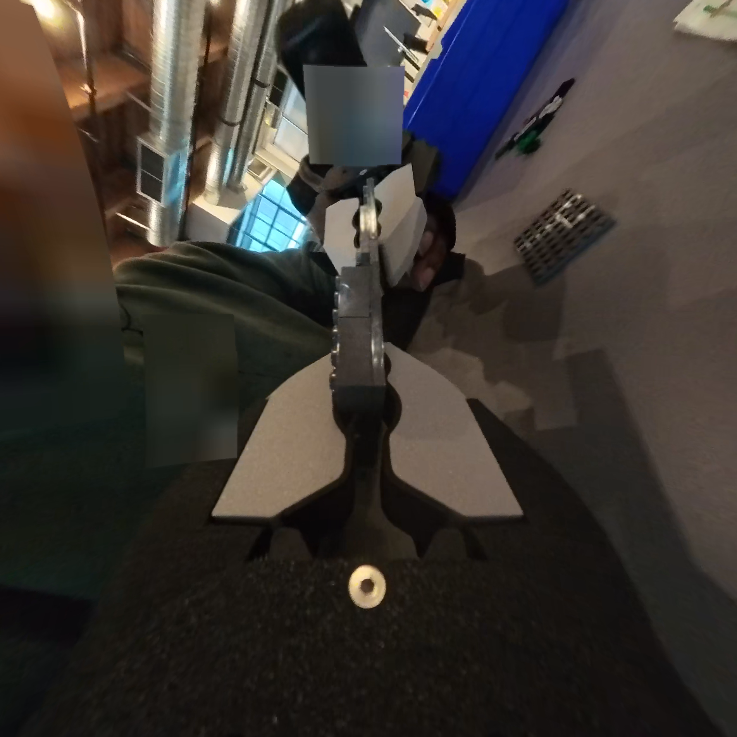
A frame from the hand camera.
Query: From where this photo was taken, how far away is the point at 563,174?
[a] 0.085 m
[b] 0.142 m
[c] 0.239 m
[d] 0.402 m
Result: c
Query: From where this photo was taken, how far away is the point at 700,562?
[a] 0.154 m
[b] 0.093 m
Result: b
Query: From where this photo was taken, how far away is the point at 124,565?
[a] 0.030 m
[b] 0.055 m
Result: b
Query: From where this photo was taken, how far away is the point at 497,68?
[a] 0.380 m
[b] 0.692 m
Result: a
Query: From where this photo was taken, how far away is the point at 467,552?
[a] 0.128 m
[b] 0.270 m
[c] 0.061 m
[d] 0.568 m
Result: c
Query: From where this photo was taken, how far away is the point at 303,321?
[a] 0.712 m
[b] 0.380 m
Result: b
